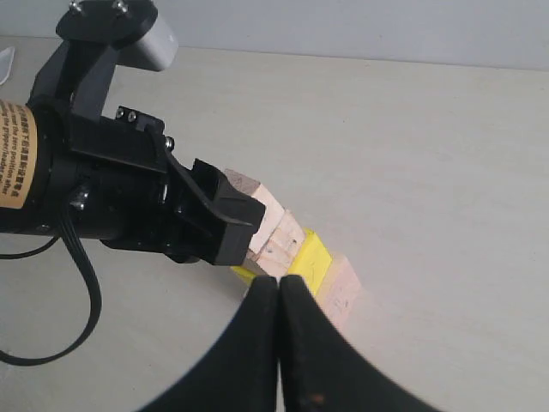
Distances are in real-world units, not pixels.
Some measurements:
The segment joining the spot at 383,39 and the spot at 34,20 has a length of 98.5 centimeters.
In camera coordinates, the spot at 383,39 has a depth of 63.1 centimeters.
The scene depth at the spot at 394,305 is 44.8 centimeters.
